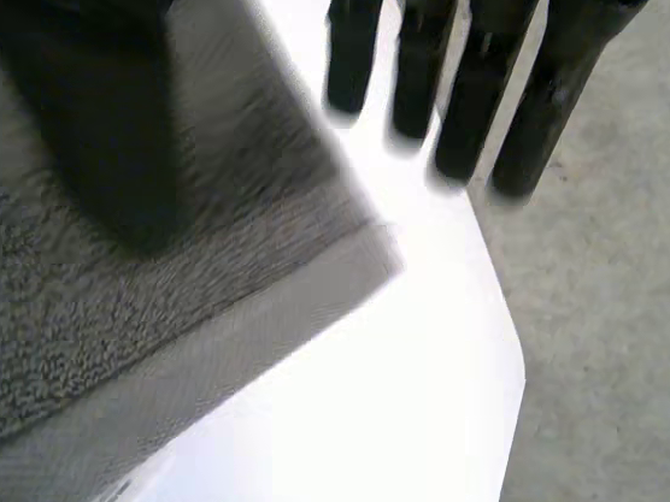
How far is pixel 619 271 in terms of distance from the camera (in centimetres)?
54.3

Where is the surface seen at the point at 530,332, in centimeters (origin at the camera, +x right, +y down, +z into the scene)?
(25.7, 10.7, 61.7)

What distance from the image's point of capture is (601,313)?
568 millimetres

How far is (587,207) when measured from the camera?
21.13 inches

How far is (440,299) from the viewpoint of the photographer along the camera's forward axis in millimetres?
417

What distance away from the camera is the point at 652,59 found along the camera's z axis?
18.21 inches

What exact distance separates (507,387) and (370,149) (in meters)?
0.334

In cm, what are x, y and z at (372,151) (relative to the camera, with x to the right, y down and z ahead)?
(3.1, -8.2, 38.8)

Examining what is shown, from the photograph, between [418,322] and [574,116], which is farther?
[574,116]

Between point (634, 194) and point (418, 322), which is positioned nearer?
point (418, 322)

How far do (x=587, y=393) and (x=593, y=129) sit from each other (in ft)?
1.103

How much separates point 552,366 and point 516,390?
0.268 feet

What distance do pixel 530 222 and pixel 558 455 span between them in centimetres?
34.0

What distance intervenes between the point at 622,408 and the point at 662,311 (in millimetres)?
144

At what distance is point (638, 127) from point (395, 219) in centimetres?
30.8

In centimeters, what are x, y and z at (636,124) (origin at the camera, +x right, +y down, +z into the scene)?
(31.9, -13.4, 48.7)

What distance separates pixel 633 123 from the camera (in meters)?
0.489

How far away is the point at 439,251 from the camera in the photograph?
445 mm

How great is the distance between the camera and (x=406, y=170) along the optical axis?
1.423 ft

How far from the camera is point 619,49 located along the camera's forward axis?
0.472 m
